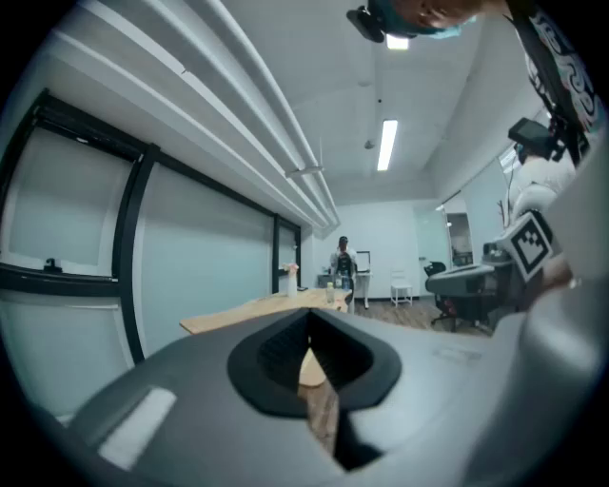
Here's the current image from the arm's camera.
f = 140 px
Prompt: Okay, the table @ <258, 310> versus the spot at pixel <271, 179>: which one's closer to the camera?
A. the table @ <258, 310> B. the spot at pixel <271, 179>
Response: A

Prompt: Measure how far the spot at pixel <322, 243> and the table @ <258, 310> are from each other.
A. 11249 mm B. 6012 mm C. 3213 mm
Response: C

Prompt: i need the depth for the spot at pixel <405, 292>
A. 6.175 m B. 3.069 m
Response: B

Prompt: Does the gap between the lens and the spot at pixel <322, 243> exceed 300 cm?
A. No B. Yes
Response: B

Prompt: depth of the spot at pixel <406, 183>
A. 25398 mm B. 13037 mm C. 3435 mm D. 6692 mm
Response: C

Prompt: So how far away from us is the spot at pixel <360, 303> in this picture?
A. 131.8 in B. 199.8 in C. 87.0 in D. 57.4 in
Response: A

